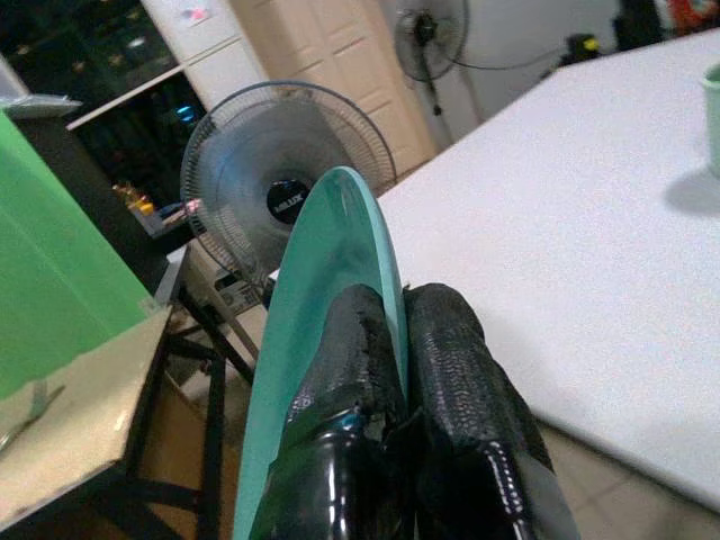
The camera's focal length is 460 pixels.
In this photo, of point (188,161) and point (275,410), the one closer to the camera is point (275,410).
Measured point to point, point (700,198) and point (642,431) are 208 mm apart.
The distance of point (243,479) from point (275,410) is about 38 mm.
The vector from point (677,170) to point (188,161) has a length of 827 mm.
